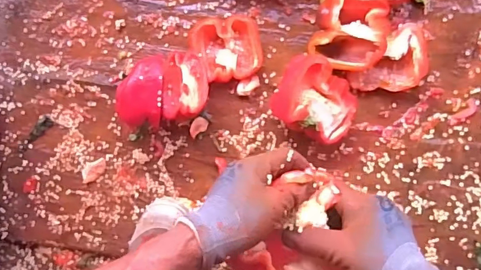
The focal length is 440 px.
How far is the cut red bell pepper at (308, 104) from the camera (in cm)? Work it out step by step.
Opposite edges: (280, 79), (354, 116)
Actual span: about 9.9 cm
Span in pixels = sqrt((354 - 280)^2 + (116 - 79)^2) = 83 px
Depth = focal length * actual span / span in pixels = 440 * 9.9 / 83 = 52.5 cm
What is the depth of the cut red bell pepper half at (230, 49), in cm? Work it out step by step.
Opposite edges: (188, 48), (262, 48)
Actual span: about 9.4 cm
Span in pixels = 262 - 188 = 74 px
Depth = focal length * actual span / span in pixels = 440 * 9.4 / 74 = 55.9 cm
